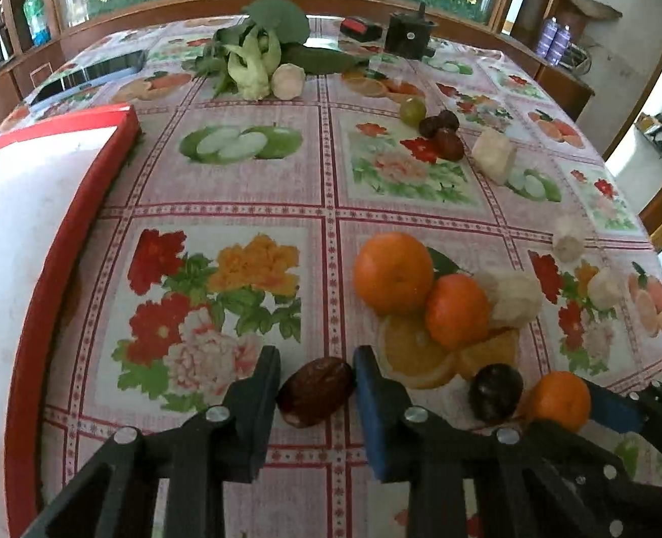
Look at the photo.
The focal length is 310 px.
camera distance: the brown date at 316,392 less than the tablet at 87,73? Answer yes or no.
yes
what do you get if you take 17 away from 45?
45 minus 17 is 28.
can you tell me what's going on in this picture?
a black gripper is reaching around a brown, wrinkly date-like fruit on a patterned tablecloth, with orange fruits, pale chunks and leafy greens spread around the table.
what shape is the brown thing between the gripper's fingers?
oval
If you stretched a string from the black box at 408,34 straight to the tablet at 87,73, how long would it be?
approximately 42.7 cm
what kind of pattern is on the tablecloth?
flowers and fruit in a grid
